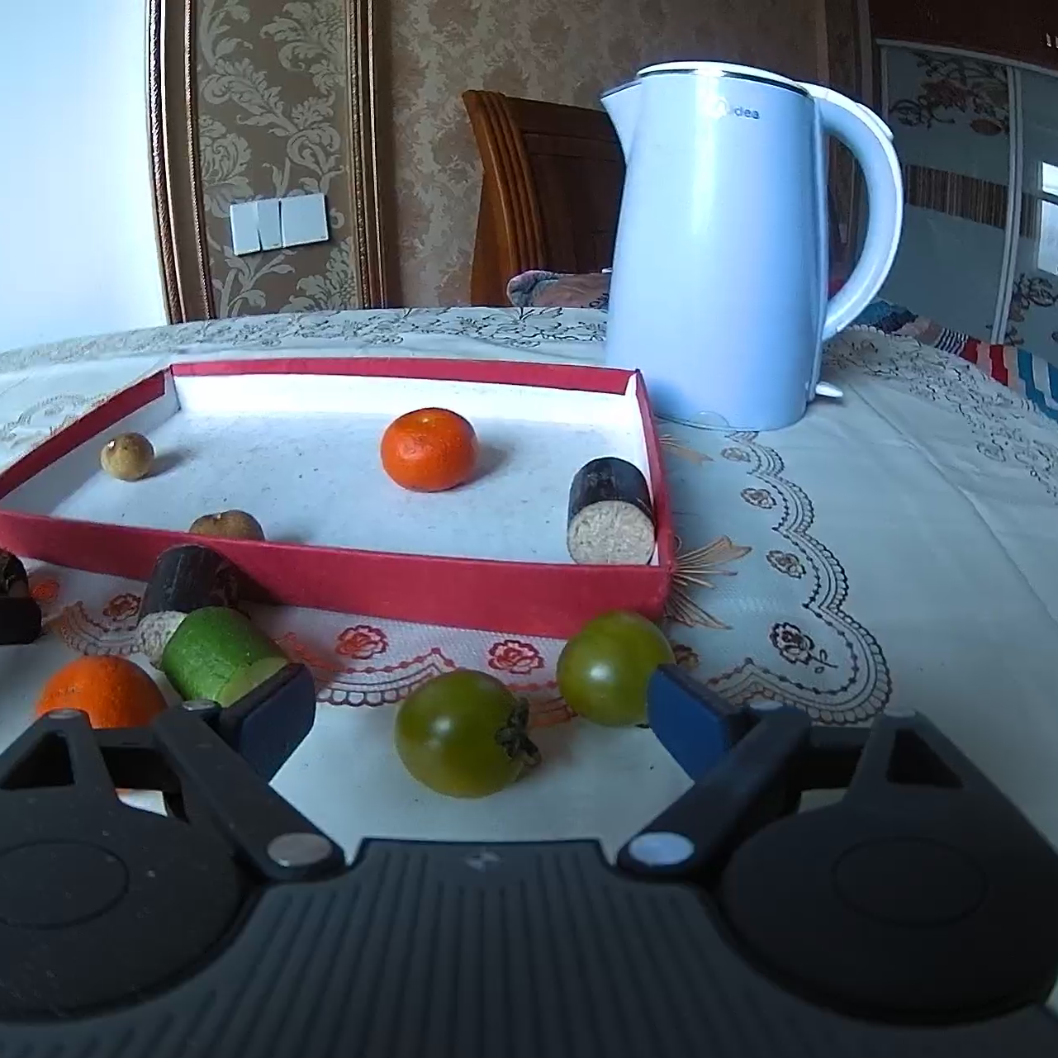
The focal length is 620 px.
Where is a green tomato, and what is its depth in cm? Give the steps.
Pixel: (606, 665)
Opposite edges: (587, 718), (639, 614)
Span in pixels = √((639 - 587)² + (718 - 614)²) = 116 px
Real span ≈ 3.3 cm
Depth = focal length · real span / span in pixels = 620 · 3.3 / 116 = 17.6 cm
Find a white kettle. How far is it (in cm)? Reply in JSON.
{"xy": [721, 307], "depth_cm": 33.6}
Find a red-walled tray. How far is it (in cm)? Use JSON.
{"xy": [272, 438], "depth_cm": 34.9}
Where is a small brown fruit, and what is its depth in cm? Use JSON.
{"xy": [129, 456], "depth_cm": 29.7}
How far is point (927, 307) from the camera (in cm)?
257.3
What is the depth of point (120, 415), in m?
0.344
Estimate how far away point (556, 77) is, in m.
1.167
